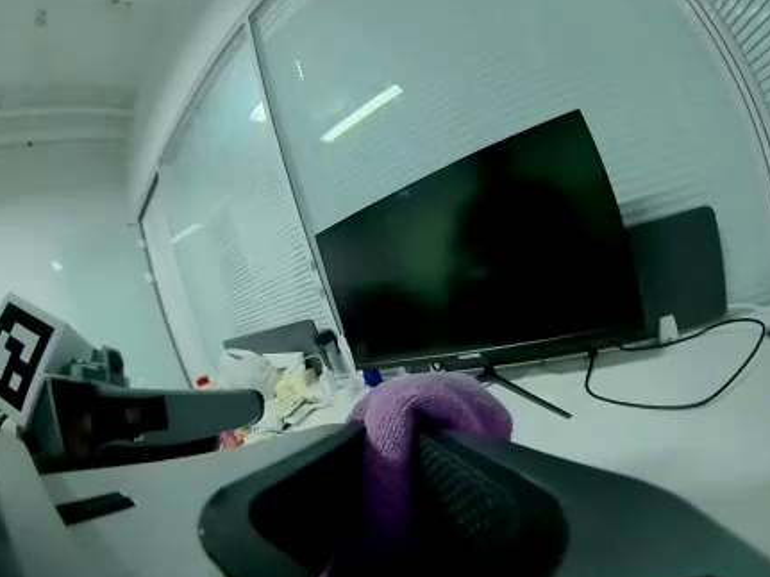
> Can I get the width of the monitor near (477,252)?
About 35.8 centimetres.
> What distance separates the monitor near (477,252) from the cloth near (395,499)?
My estimate is 42.9 centimetres.
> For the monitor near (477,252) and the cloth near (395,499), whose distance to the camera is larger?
It's the monitor.
